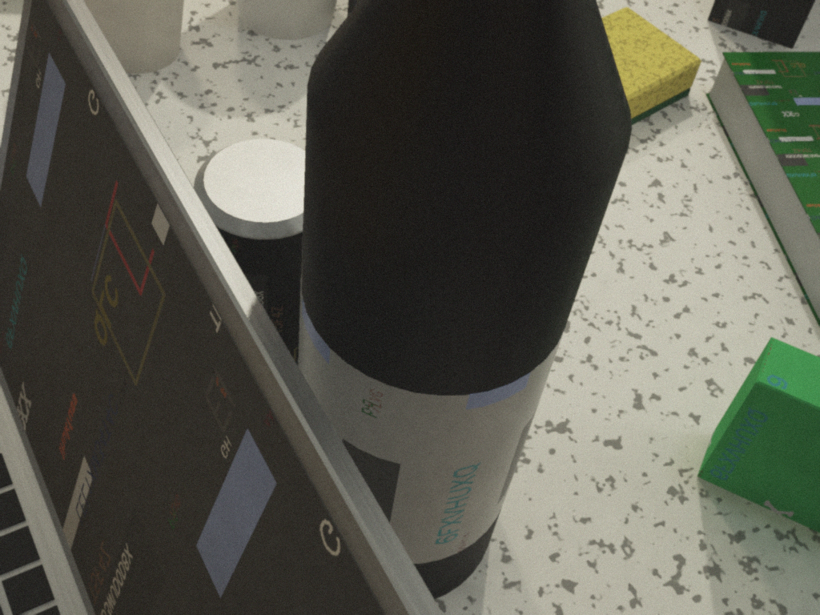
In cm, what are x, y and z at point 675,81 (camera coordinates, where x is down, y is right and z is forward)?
(-14.0, 16.4, 64.0)

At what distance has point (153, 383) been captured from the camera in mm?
326

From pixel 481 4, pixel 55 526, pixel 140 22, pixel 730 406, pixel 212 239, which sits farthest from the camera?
pixel 140 22

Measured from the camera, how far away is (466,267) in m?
0.27

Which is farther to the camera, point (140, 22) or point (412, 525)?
point (140, 22)

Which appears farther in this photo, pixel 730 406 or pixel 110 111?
pixel 730 406

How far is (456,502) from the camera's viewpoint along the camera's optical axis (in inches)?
14.43

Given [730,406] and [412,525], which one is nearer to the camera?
[412,525]

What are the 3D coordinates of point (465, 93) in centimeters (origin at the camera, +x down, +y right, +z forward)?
(-5.0, 1.3, 24.0)

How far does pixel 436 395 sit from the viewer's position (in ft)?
1.02

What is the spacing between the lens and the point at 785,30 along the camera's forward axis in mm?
705

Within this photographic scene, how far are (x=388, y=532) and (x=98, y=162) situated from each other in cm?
17.4

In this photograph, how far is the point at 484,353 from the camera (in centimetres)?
29.7

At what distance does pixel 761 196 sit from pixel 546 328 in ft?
1.17

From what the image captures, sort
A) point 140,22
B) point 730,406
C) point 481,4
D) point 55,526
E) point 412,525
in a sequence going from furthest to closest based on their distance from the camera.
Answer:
point 140,22
point 730,406
point 55,526
point 412,525
point 481,4

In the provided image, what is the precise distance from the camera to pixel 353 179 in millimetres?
259

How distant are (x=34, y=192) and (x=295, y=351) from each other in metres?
0.12

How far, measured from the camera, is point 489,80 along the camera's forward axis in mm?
238

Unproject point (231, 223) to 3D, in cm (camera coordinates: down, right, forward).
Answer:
(-3.1, -6.5, 37.7)

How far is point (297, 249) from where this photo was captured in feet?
1.27

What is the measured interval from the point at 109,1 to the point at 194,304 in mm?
346

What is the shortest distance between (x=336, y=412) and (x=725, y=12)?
1.660 ft

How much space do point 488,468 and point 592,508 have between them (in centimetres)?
12.9
